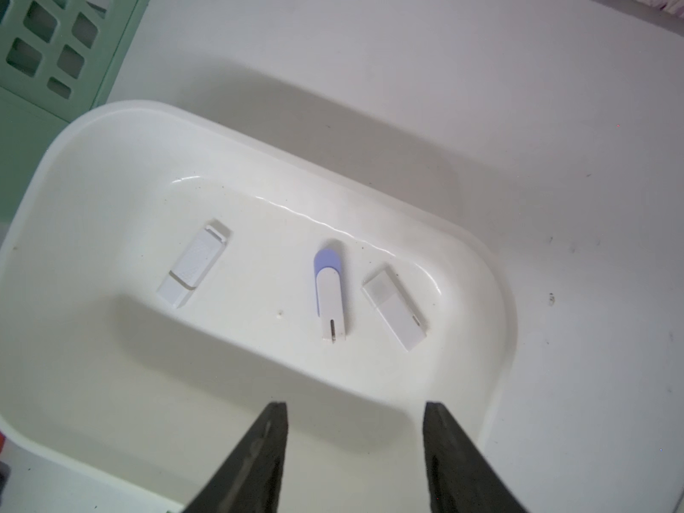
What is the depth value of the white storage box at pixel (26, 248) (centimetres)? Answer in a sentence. Along the camera's viewing axis, the white storage box at pixel (26, 248) is 15.5 cm out.
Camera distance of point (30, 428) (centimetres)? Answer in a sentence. The range from the camera to point (30, 428) is 14.5 cm.
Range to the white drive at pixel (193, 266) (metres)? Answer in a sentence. The camera is separated from the white drive at pixel (193, 266) by 0.200 m.
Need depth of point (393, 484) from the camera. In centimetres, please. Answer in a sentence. Point (393, 484) has a depth from the camera of 19.7 cm.
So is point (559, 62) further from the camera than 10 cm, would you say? yes
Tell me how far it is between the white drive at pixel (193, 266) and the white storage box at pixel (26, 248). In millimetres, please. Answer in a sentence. The estimated distance from the white storage box at pixel (26, 248) to the white drive at pixel (193, 266) is 80 mm.
